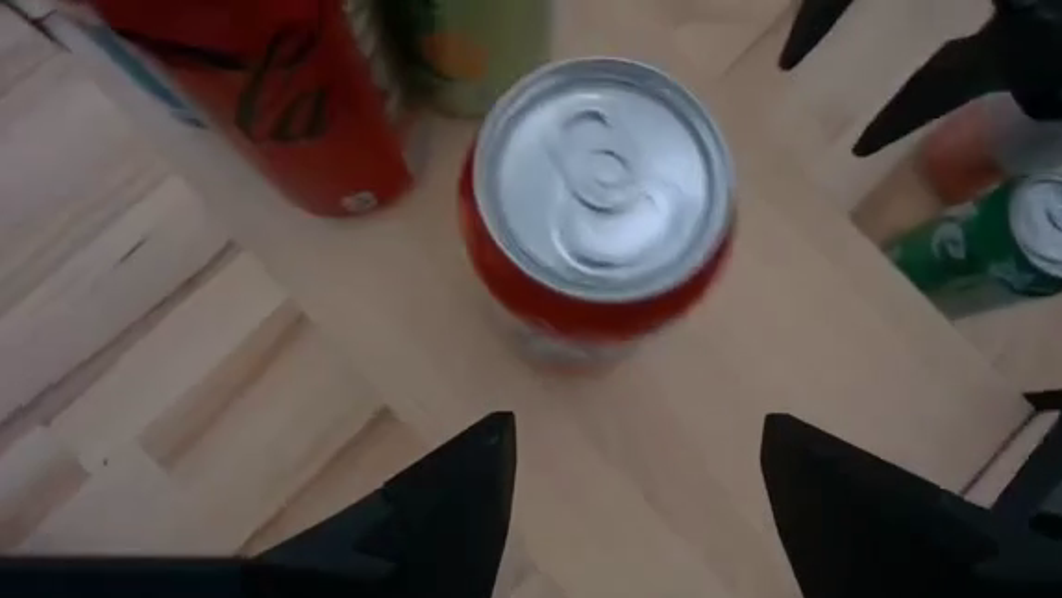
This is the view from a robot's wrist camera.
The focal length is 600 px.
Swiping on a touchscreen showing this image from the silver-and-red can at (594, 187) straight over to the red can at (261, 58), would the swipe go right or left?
left
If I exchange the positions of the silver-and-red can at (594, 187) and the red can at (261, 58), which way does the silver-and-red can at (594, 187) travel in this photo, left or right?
left
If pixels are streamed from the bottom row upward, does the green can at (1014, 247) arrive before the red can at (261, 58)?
yes
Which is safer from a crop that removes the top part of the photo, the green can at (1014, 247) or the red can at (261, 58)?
the green can
